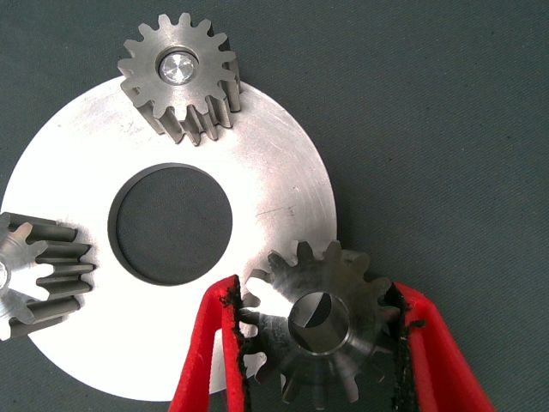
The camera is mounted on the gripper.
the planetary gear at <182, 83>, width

4.1 cm

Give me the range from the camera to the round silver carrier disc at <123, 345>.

12.8 cm

